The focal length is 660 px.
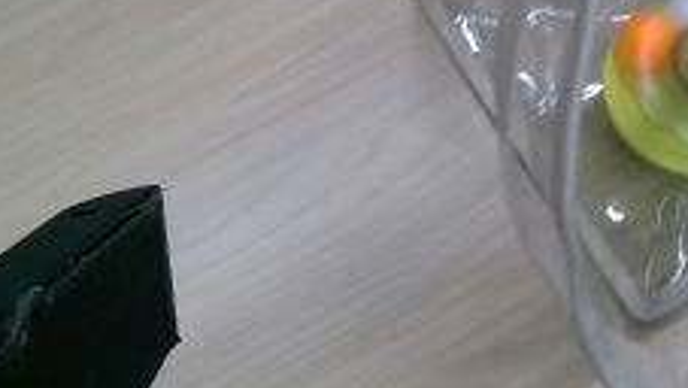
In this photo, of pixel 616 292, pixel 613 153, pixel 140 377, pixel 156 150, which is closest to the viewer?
pixel 140 377

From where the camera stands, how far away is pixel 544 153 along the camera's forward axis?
12.20 inches

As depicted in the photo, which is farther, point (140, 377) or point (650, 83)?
point (650, 83)

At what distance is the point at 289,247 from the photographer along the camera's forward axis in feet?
1.036

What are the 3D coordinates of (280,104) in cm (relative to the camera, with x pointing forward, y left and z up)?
(33.9, 3.1, 4.5)

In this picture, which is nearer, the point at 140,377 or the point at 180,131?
the point at 140,377

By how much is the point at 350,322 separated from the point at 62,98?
0.189 meters

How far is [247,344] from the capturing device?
12.01 inches

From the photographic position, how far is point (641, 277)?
28.4 cm

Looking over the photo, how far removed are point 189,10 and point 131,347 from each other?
1.005ft

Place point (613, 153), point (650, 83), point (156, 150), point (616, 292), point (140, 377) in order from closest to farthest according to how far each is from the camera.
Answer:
1. point (140, 377)
2. point (650, 83)
3. point (616, 292)
4. point (613, 153)
5. point (156, 150)

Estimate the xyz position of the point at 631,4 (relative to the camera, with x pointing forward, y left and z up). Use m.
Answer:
(0.328, -0.152, 0.100)

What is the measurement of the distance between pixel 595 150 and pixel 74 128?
260mm

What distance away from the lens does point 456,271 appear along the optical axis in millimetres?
301

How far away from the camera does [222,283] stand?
0.315 metres

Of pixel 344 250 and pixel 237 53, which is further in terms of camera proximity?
pixel 237 53

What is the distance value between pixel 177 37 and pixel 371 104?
11.0cm

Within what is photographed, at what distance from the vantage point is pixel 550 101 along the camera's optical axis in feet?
1.043

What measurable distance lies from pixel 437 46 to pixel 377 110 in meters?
0.047

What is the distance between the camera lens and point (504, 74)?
0.325 m

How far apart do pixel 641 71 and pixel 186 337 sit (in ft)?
0.761

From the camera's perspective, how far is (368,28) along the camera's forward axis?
1.134 feet

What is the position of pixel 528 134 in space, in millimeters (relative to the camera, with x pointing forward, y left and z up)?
(314, -91, 29)
